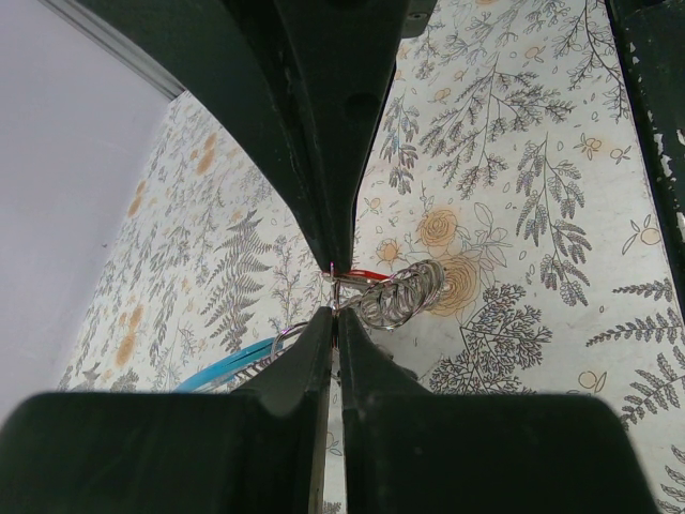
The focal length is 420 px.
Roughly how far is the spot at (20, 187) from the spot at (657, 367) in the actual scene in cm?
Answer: 78 centimetres
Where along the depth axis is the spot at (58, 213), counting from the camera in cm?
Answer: 65 centimetres
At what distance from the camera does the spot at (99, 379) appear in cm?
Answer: 50 centimetres
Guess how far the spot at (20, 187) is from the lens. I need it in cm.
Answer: 62 centimetres
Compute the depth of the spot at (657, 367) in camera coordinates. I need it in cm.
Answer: 17 centimetres
